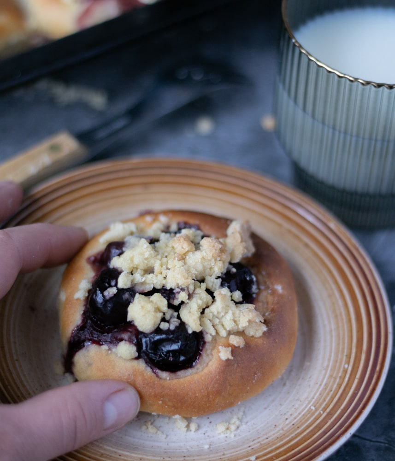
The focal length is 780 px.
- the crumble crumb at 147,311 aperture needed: 1.5 centimetres
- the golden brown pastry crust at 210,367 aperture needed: 9.1 centimetres
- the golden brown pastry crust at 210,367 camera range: 30.2 centimetres
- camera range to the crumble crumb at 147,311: 29.5 centimetres
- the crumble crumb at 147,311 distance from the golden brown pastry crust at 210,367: 3.4 centimetres
